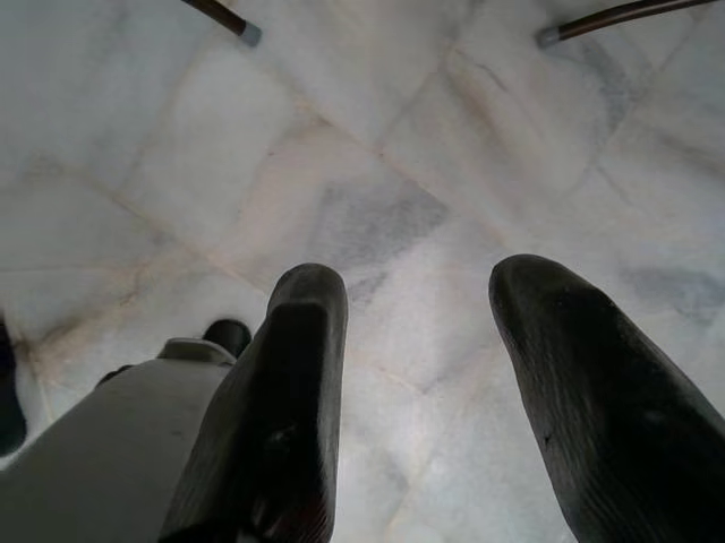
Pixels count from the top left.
Range to the spot at column 99, row 147 in m? Roughly is fine.
0.58 m

The spot at column 410, row 270 is how far from the camera in m? Roughly is fine.
0.65 m

What is the true 3D distance from the spot at column 77, row 205 to the spot at column 99, row 147 in m? Roughly is fine.
0.08 m

Depth estimate for the spot at column 179, row 106, please. (in m) Roughly is fine.
0.60 m

What is the direct line distance between the spot at column 221, row 315 and the spot at column 179, row 106 in m? Roughly is fine.
0.28 m

So which is further, the spot at column 564, row 292 or the spot at column 221, row 315?
The spot at column 221, row 315

What's the camera's distance to the spot at column 512, row 43 in m? Roughly is fine.
0.68 m

